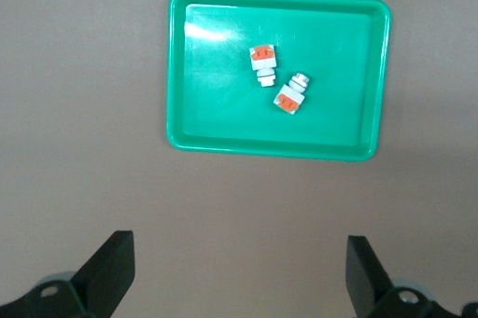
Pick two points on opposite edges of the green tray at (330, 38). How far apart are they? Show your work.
Actual size ≈ 33.3 cm
Edges: (168, 68), (382, 81)
Apparent size = √((382 − 168)² + (81 − 68)²) = 214 px
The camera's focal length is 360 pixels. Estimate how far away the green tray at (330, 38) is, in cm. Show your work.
Depth = focal length × actual size / apparent size = 360 × 33.3 / 214 = 56.0 cm
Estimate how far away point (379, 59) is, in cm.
55.4
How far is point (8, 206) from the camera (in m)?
0.63
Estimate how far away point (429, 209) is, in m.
0.62
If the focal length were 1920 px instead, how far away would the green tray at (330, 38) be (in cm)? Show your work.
Depth = focal length × actual size / apparent size = 1920 × 33.3 / 214 = 298.8 cm
